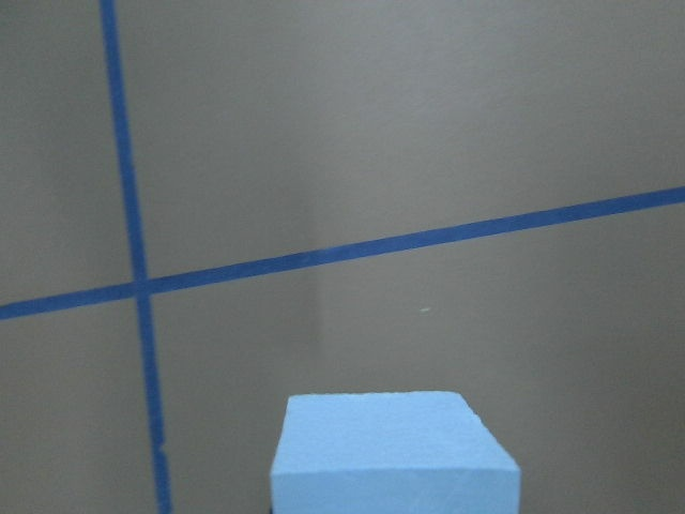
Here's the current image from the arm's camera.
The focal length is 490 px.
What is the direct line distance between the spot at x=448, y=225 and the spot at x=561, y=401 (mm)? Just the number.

133

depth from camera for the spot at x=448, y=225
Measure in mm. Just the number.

323

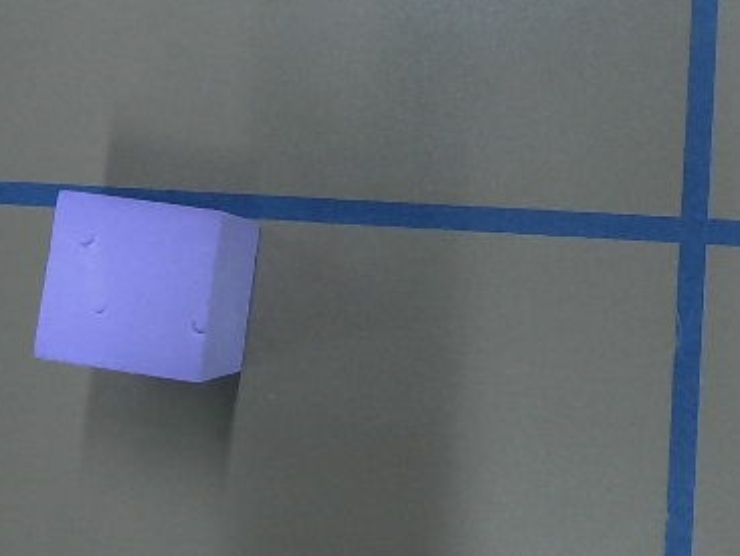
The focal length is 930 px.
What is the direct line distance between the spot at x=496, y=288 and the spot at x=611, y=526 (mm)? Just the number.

101

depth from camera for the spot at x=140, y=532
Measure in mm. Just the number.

382

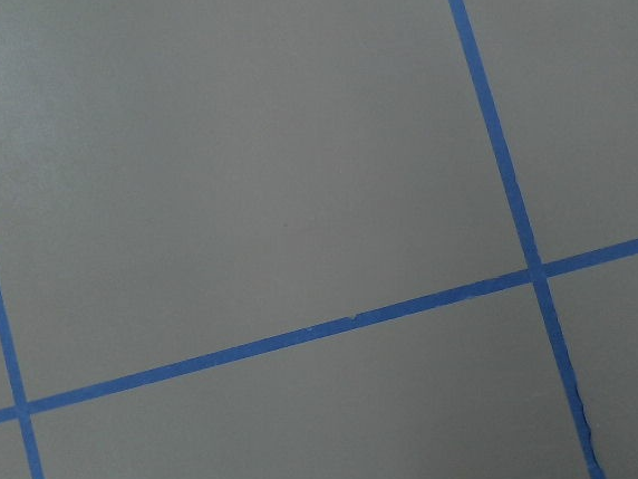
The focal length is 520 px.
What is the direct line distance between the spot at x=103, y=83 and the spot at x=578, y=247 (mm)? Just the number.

380

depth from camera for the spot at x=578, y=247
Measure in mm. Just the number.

364

